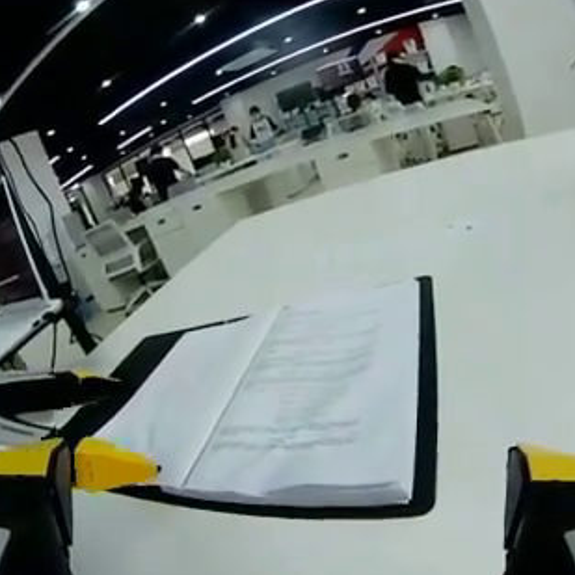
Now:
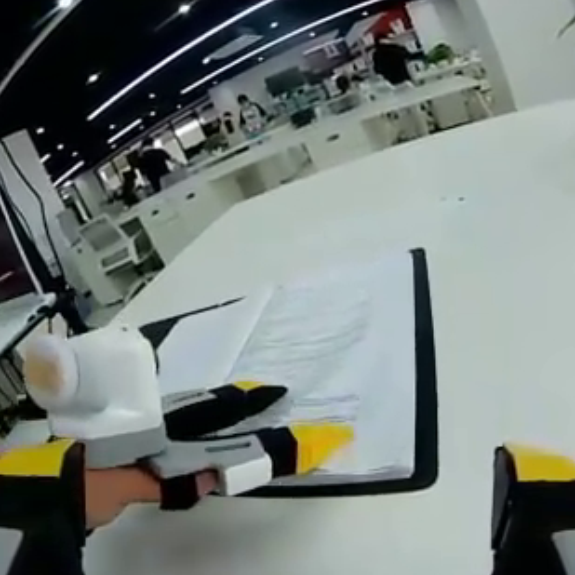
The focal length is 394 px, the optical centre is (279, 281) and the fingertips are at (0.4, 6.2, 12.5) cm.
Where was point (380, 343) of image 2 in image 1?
[384, 370]
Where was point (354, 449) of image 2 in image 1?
[354, 472]
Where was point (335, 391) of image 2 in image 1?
[338, 416]
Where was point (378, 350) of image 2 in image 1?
[381, 377]
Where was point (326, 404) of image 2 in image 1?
[328, 428]
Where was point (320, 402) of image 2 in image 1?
[322, 426]
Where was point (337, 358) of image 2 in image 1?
[341, 384]
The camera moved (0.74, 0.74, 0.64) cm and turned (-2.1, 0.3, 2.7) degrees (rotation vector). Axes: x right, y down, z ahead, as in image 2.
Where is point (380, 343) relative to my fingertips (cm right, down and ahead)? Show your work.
Match in image 1: (384, 370)
Lens distortion: small
With the camera's turn undone = (384, 370) rotated by (2.1, -0.3, -2.7) degrees = (385, 350)
Parallax in y = 350 − 343 = 7 px, too small to triangulate
Depth by eye ≈ 33.1 cm
Right of the camera ≈ 8.8 cm
Down from the camera ≈ 5.3 cm
From the fingertips = (right, down, depth) − fingertips = (8.8, 5.3, 33.1) − (0.4, 6.2, 12.5) = (8.4, -0.9, 20.6) cm
Would closing now pinch that exact spot? no
